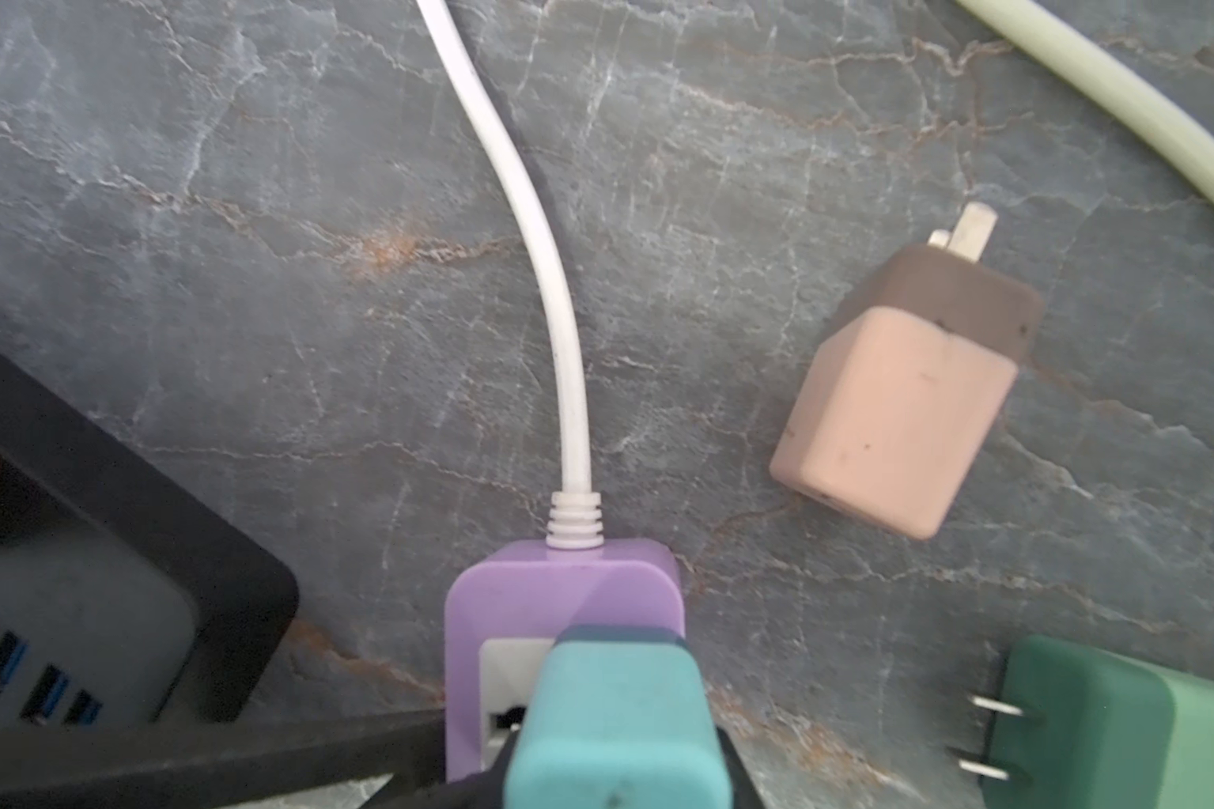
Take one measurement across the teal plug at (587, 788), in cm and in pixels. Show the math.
Physical size ~ 2.6 cm
Edge pixels: (504, 788), (731, 788)
Size in pixels = 731 - 504 = 227 px
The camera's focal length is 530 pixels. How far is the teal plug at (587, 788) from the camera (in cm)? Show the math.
Depth = focal length * physical size / size in pixels = 530 * 2.6 / 227 = 6.1 cm
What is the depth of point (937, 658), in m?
0.130
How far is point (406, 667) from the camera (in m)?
0.141
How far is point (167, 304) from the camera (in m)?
0.150
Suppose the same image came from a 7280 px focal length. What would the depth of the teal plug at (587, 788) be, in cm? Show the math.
Depth = focal length * physical size / size in pixels = 7280 * 2.6 / 227 = 83.4 cm
